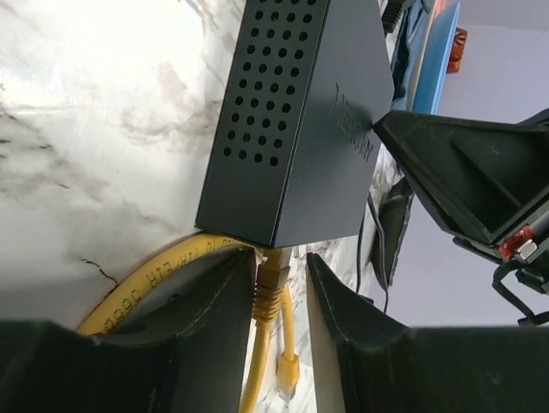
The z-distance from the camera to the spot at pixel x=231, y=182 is 0.109 metres.
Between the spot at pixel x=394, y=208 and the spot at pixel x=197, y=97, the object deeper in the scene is the spot at pixel x=394, y=208.
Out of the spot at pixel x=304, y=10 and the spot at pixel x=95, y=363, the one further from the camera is the spot at pixel x=304, y=10.
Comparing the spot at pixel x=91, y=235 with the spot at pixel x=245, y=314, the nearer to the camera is the spot at pixel x=91, y=235.
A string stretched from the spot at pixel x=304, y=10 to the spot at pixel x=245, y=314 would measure 0.095 metres.
